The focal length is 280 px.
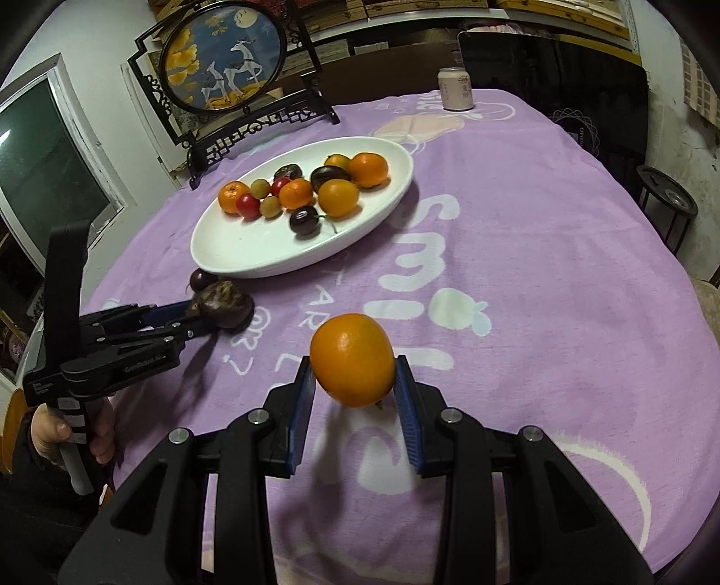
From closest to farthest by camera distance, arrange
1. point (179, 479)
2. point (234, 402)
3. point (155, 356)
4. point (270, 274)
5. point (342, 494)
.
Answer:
point (179, 479) → point (342, 494) → point (155, 356) → point (234, 402) → point (270, 274)

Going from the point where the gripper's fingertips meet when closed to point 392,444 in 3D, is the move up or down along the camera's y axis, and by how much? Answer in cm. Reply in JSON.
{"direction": "down", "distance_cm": 3.9}

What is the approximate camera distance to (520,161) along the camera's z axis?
24.8 centimetres

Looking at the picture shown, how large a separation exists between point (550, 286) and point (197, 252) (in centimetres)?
31.0

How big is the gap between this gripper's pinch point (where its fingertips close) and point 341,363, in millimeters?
32

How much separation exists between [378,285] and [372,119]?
17.90 inches

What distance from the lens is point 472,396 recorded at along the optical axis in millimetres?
127

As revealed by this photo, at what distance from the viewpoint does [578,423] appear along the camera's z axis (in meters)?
0.09

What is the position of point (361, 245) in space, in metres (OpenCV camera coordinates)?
(0.004, -0.041, 0.230)

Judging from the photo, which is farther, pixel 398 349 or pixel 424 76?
pixel 424 76

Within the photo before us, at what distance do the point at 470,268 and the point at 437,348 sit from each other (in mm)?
66

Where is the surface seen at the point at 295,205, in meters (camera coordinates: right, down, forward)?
(-0.064, -0.093, 0.275)

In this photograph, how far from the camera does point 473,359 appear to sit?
0.458 feet

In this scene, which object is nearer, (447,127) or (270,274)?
(270,274)

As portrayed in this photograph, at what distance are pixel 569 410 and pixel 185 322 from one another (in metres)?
0.25

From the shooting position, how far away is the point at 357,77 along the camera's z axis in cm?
95.9

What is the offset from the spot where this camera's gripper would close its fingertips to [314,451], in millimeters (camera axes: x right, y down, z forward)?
(-24, 49, 3)

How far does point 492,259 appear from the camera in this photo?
180 millimetres

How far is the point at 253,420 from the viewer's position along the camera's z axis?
0.232 ft

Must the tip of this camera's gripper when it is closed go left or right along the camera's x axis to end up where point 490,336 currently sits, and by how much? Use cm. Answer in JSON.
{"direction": "right", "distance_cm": 7.5}

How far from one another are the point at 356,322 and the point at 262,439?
5.8 cm

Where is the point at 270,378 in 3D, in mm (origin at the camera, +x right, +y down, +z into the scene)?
(-58, 56, 172)

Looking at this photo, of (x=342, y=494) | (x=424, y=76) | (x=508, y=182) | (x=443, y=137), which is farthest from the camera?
(x=424, y=76)

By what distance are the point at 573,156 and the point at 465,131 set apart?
0.16 meters

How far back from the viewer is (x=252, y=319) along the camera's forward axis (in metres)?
0.21

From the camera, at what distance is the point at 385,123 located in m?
0.44

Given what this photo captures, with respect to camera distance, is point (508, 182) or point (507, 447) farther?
point (508, 182)
